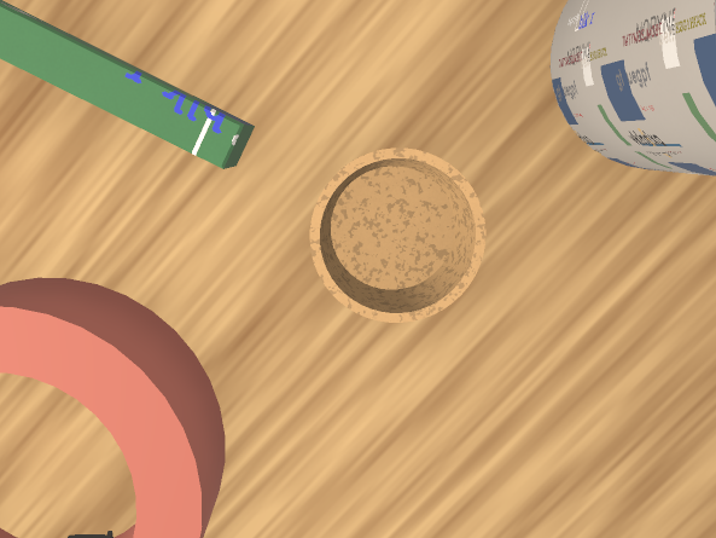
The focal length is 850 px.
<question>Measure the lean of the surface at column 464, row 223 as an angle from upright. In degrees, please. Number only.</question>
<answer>8</answer>
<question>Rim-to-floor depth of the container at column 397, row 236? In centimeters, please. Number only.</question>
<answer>2</answer>
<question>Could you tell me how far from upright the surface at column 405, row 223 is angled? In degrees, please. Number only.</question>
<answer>90</answer>
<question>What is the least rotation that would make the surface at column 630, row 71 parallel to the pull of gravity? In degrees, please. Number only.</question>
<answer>0</answer>
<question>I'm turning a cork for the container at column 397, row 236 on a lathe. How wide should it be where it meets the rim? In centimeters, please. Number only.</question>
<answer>4</answer>
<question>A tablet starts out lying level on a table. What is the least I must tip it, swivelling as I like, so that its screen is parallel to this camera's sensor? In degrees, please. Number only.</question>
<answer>9</answer>
